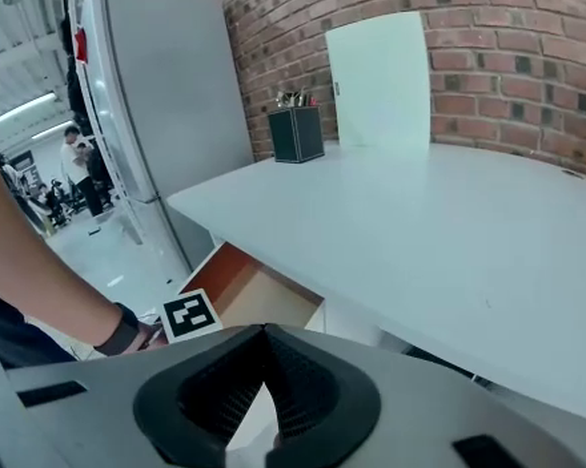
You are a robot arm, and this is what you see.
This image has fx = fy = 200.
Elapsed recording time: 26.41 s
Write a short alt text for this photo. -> A gripper's view of a white table with an open drawer beneath it, beside a brick wall.
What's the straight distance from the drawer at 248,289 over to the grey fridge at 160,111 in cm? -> I get 64.5 centimetres.
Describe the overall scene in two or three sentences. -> A white table stands against a brick wall, with a dark holder full of pens and a pale upright panel on top. Below the tabletop is an open drawer, and a person's arm with a dark wristband reaches in from the left beside a black-and-white square marker. A tall grey appliance stands to the left of the table, and people can be seen in the room beyond it.
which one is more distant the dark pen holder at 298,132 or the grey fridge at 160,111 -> The more distant is the grey fridge.
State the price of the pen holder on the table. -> Can't tell from the photo.
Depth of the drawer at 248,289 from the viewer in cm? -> Looks like 45.1 centimetres.
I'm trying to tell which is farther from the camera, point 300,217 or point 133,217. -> The farther one is point 133,217.
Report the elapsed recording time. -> 26.41 s
